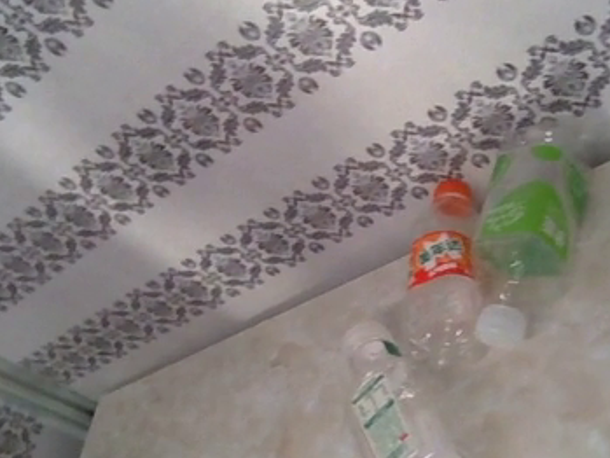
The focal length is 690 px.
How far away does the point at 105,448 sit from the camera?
0.822 metres

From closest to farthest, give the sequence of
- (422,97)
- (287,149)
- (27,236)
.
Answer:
(422,97)
(287,149)
(27,236)

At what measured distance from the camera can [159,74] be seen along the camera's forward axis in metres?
0.521

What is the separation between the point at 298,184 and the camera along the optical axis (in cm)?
58.3

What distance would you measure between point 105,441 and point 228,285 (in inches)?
11.18

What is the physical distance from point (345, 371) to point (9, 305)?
41.4 centimetres

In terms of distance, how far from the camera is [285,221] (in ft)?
2.030

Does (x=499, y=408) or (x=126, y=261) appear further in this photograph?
(x=126, y=261)

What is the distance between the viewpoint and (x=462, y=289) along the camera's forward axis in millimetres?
462

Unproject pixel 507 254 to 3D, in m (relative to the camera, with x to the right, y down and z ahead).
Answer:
(0.132, 0.016, 0.436)

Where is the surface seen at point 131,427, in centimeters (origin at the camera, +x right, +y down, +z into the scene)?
(-19.8, 22.9, 80.2)

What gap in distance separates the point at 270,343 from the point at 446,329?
27.1 cm

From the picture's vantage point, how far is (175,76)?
1.707 feet

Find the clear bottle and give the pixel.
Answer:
(404, 439)

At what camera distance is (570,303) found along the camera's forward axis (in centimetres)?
44.3

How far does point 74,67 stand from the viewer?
528mm

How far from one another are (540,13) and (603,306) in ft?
0.633

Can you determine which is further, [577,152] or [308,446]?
[308,446]
